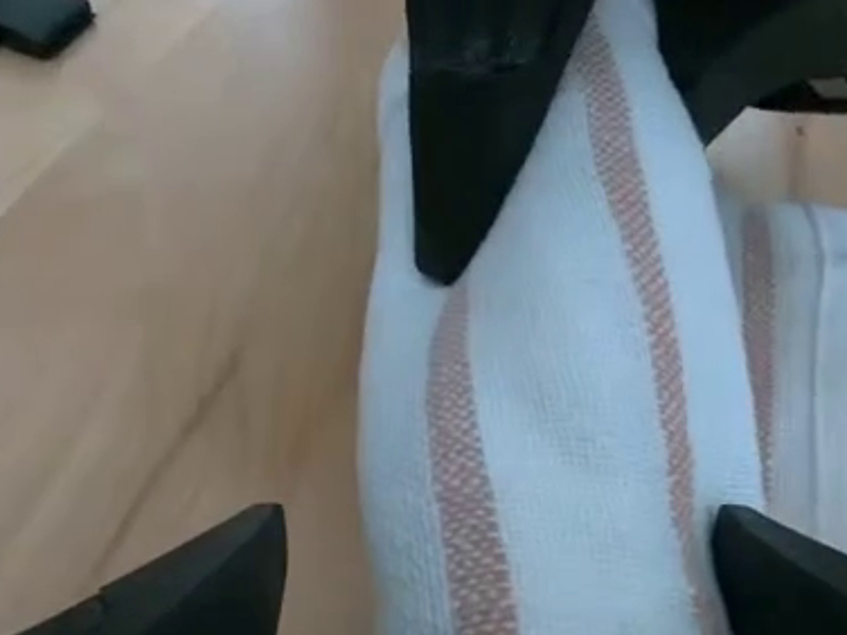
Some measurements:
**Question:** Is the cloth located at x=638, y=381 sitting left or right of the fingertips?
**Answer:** Right.

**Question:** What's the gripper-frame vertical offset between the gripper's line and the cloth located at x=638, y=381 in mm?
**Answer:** 22 mm up.

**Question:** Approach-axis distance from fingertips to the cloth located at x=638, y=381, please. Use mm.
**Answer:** About 6 mm.

